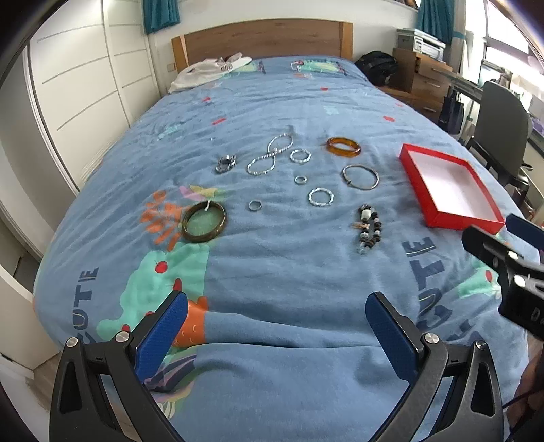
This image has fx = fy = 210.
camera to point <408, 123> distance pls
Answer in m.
0.532
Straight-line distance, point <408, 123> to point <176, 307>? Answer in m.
0.776
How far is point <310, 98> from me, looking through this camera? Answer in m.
0.672
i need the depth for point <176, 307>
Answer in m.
0.092
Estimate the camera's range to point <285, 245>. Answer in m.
0.272
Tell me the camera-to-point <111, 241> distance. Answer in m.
0.303
